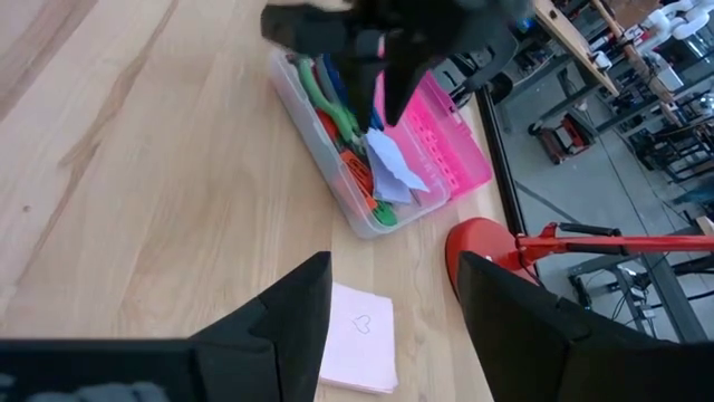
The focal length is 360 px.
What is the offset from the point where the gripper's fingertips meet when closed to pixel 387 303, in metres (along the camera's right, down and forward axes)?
(0.015, 0.070, 0.209)

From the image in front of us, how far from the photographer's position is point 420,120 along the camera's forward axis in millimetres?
506

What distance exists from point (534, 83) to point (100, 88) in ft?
11.13

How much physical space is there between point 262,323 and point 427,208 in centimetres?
32.2

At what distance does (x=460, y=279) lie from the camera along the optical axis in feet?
0.34

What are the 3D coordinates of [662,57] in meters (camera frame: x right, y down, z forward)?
(2.675, -1.283, 3.154)

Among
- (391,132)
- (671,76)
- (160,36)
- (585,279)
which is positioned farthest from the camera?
(671,76)

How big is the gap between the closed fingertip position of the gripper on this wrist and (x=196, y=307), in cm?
17.5

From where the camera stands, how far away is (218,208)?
0.890 feet

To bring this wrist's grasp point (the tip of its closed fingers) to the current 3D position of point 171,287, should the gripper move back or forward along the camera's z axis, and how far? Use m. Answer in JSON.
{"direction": "forward", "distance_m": 0.119}

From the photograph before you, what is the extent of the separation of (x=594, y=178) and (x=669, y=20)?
5.360 feet

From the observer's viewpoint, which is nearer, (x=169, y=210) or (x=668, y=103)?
(x=169, y=210)

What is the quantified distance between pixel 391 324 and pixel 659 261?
280.1 cm

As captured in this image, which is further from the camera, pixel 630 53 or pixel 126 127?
pixel 630 53

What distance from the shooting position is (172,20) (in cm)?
32.6

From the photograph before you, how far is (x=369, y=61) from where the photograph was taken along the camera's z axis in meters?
0.25

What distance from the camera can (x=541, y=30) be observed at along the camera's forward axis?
3620 mm

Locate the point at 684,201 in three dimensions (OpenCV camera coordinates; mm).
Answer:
(3929, -18, 4313)

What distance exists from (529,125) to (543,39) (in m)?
1.02

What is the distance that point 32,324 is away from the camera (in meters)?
0.18

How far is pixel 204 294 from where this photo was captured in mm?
238

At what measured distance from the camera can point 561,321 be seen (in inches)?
2.51

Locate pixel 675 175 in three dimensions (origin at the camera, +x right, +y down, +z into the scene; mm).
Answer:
(3836, -329, 4329)

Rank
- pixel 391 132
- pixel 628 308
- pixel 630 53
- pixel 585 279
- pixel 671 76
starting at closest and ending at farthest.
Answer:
pixel 391 132 → pixel 628 308 → pixel 585 279 → pixel 630 53 → pixel 671 76

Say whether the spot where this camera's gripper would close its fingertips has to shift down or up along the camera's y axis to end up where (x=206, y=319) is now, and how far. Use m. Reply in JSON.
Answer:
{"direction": "down", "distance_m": 0.057}

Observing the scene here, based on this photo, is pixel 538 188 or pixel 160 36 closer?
pixel 160 36
